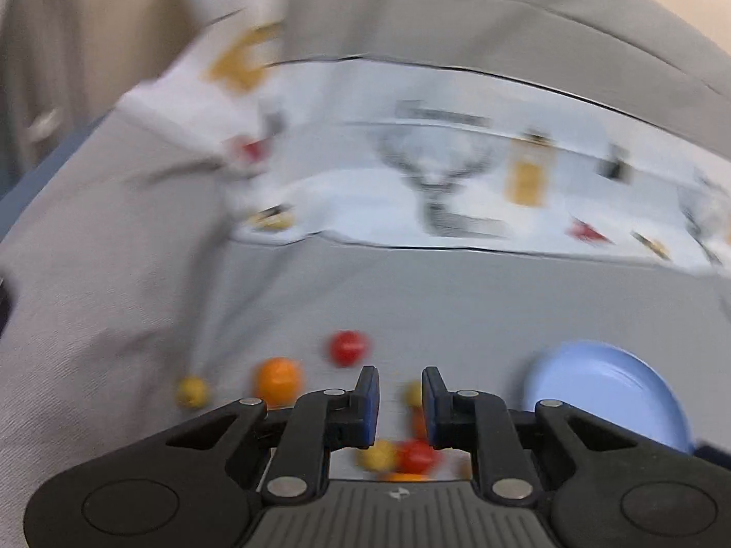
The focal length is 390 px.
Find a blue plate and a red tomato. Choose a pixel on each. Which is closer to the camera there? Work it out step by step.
Blue plate: at (599, 379), depth ≈ 36.9 cm
Red tomato: at (348, 346), depth ≈ 33.2 cm
Comparison: 33.2 < 36.9
Closer: red tomato
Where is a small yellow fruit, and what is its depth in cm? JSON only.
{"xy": [193, 390], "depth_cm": 27.6}
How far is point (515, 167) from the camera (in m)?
0.582
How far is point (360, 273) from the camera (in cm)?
42.7
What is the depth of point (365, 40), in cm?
44.5
